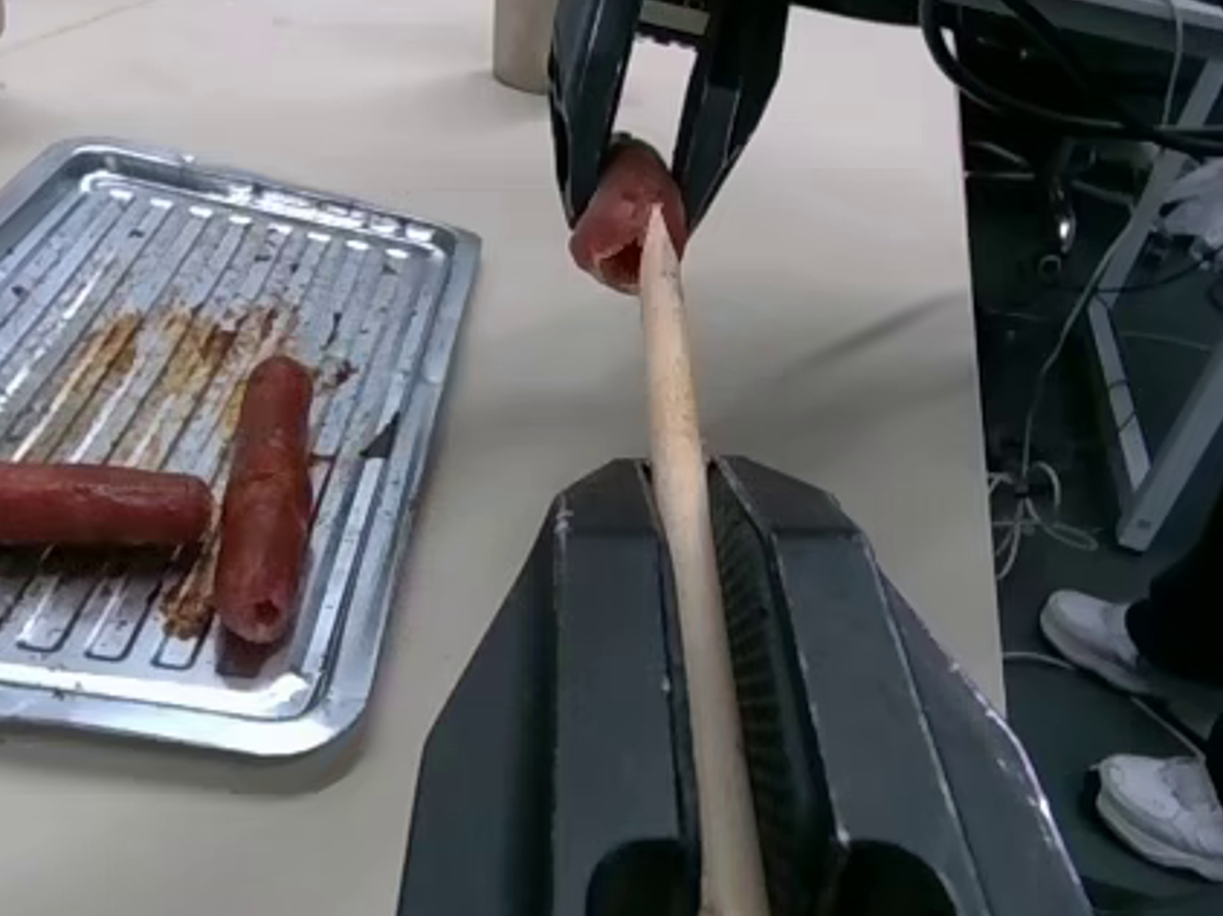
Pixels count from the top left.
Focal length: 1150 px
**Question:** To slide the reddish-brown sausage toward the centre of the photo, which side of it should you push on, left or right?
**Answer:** left

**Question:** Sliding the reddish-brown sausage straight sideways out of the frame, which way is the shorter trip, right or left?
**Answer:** left

